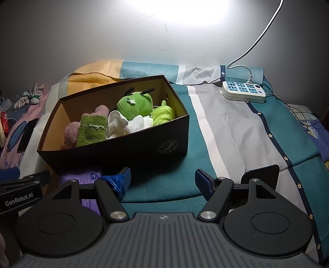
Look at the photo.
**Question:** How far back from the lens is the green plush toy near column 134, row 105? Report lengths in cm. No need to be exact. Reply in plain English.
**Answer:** The z-distance from the camera to the green plush toy near column 134, row 105 is 34 cm.

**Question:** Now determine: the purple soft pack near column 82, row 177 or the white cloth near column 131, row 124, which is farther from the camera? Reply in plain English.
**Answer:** Of the purple soft pack near column 82, row 177 and the white cloth near column 131, row 124, the one sitting further away is the white cloth.

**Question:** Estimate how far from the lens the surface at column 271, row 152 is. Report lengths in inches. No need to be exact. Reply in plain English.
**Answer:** Seen from the camera, the surface at column 271, row 152 lies at a depth of 13 in.

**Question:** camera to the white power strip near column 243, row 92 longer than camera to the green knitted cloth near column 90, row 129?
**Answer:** Yes.

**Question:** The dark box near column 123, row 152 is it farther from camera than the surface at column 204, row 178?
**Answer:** Yes.

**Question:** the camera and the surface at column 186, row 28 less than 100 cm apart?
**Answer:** Yes.

